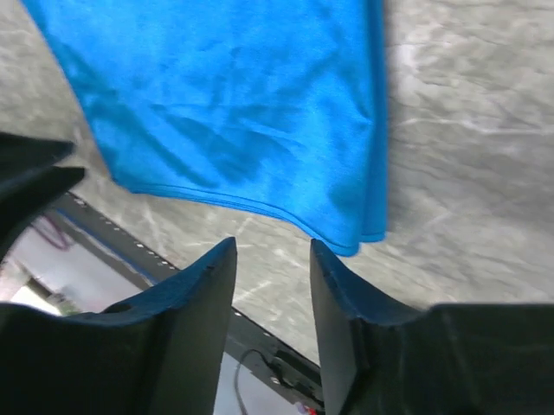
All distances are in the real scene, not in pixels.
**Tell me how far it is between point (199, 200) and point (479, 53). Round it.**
Approximately 20 centimeters.

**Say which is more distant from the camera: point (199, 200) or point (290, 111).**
The farther one is point (199, 200).

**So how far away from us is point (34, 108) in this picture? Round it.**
About 34 centimeters from the camera.

